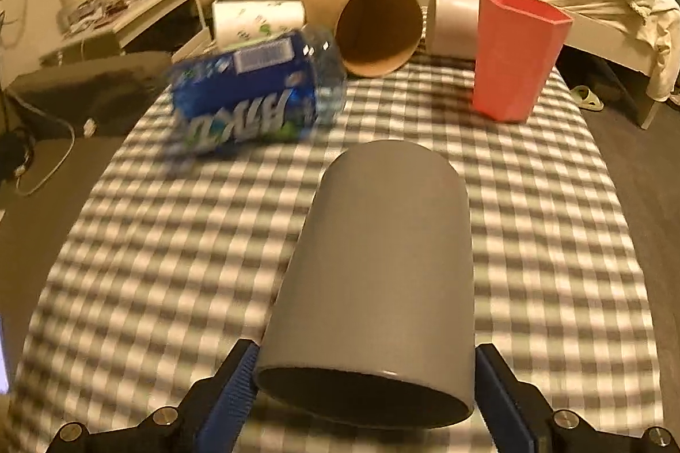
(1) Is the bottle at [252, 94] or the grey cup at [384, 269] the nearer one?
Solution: The grey cup.
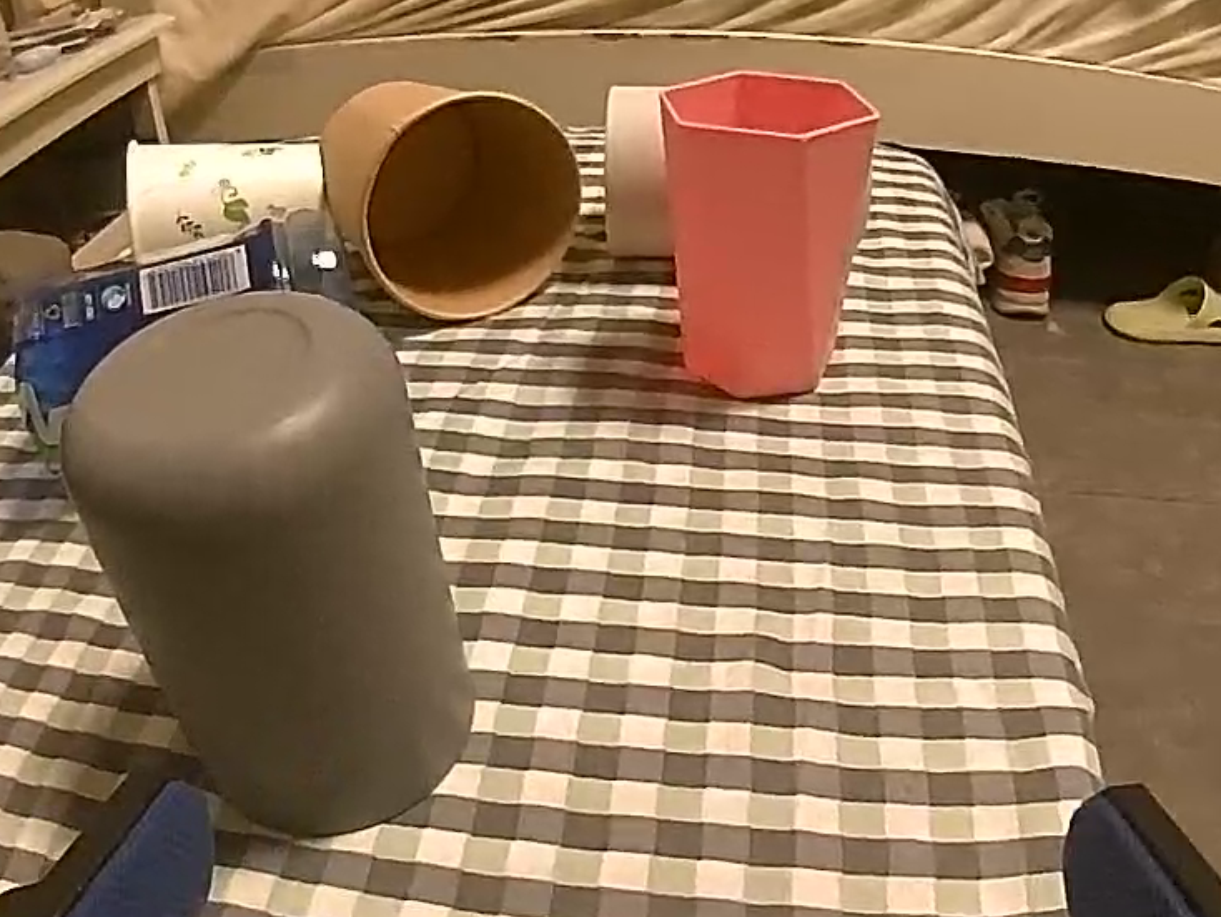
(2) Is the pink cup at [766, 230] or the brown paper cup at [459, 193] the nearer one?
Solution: The pink cup.
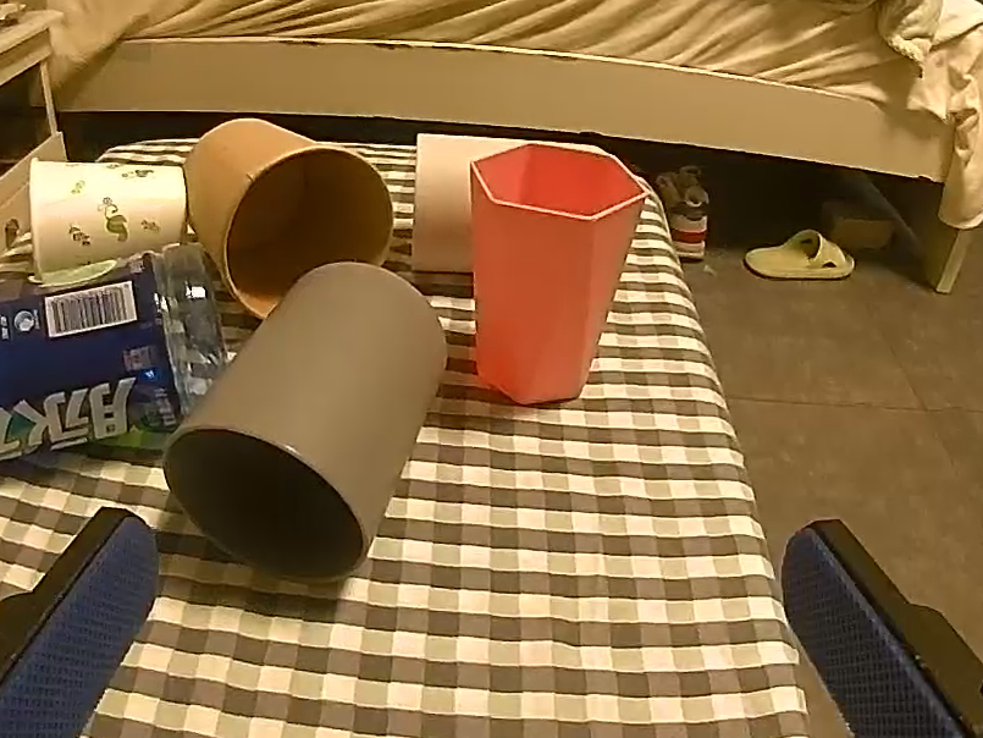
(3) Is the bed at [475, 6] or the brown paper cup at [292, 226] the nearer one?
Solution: The brown paper cup.
